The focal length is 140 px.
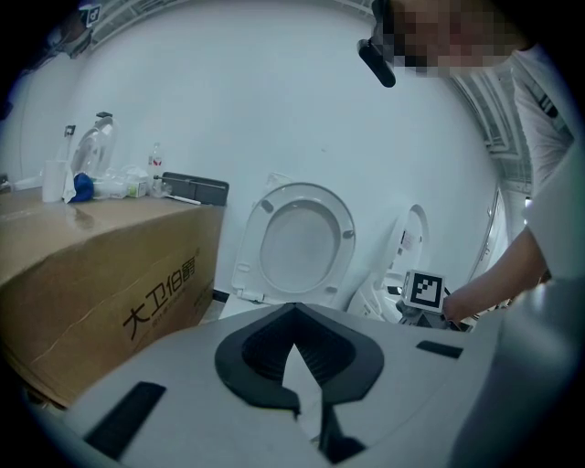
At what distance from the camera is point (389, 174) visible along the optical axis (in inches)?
26.89

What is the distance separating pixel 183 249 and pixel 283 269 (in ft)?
1.087

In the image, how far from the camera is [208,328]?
63 mm

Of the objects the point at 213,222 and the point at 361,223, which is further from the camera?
the point at 361,223

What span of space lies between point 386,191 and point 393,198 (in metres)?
0.076

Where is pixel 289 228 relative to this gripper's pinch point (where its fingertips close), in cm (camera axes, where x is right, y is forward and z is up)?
(-1.6, 30.6, 7.1)

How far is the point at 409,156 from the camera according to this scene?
2.172 ft

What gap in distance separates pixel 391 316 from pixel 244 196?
92.1cm

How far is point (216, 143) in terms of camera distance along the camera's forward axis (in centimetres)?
56.6

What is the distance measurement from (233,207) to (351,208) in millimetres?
625

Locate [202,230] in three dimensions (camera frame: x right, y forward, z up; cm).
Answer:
(-34.5, 47.9, 1.5)

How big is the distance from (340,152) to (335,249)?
1.738 ft

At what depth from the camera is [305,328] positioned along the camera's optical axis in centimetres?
8.6

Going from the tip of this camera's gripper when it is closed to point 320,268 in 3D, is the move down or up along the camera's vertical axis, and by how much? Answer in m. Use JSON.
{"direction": "down", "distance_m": 0.058}

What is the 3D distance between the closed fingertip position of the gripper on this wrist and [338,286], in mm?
393

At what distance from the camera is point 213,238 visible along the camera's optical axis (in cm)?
61.4

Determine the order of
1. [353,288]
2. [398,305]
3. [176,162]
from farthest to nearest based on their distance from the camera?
[353,288] → [176,162] → [398,305]

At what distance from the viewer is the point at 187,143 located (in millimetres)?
544

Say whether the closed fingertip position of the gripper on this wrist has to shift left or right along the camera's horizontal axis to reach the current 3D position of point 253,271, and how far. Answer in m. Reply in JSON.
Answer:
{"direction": "left", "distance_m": 0.127}

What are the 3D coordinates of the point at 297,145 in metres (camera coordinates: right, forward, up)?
(0.027, 0.611, 0.438)

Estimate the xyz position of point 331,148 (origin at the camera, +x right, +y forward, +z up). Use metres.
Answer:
(0.201, 0.626, 0.441)

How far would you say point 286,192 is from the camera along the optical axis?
390 mm

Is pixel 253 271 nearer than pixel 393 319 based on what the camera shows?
Yes

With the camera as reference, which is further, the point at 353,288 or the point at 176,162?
the point at 353,288

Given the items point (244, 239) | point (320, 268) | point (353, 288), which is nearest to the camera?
point (244, 239)

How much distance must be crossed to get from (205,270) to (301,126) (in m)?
0.848

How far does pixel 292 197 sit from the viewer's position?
39.2 cm
